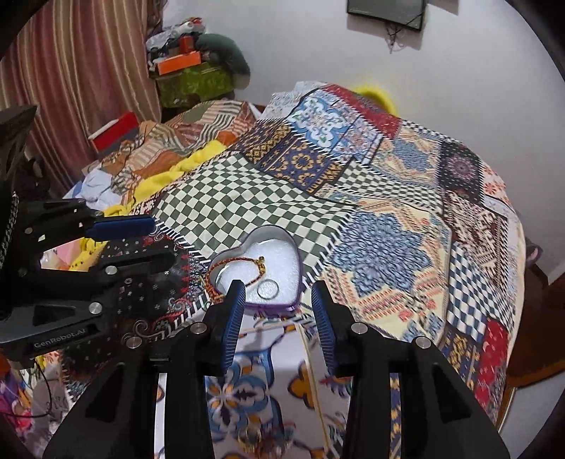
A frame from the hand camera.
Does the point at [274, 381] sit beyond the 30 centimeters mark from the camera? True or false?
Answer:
false
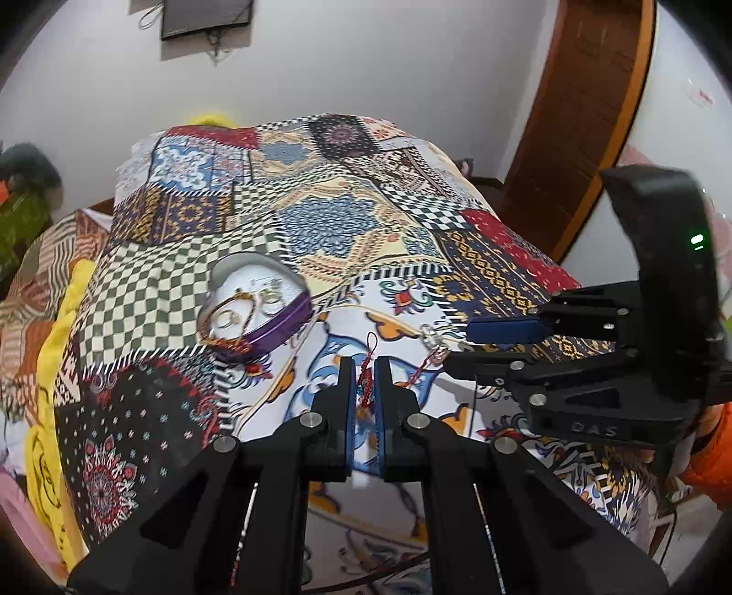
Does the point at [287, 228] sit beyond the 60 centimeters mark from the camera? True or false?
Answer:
false
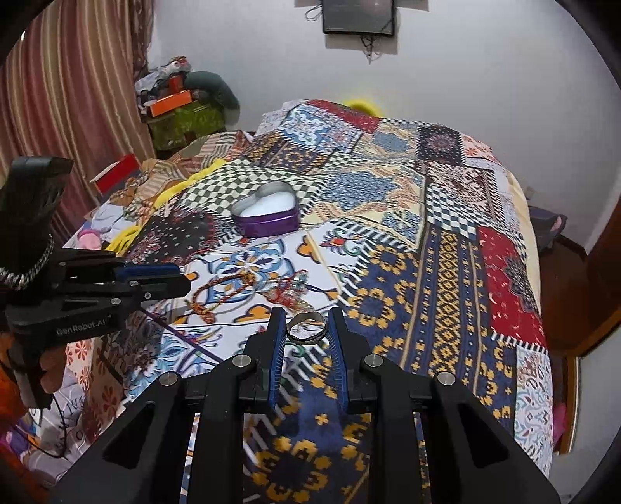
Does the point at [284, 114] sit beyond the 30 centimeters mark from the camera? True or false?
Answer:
true
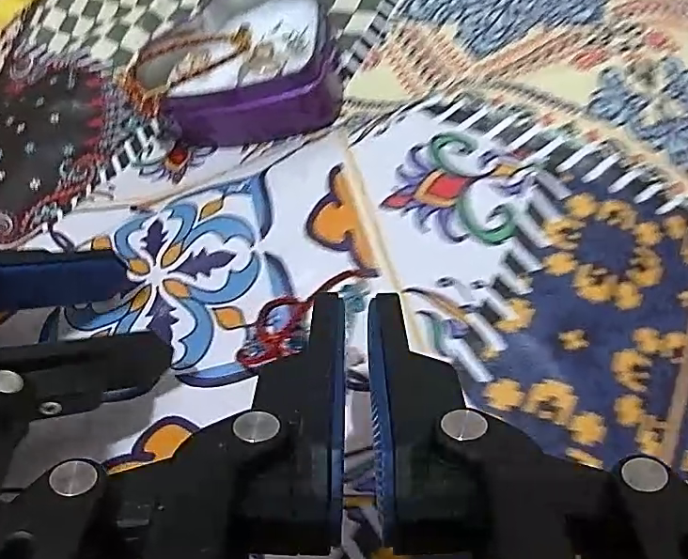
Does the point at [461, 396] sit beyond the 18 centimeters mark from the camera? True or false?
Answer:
false
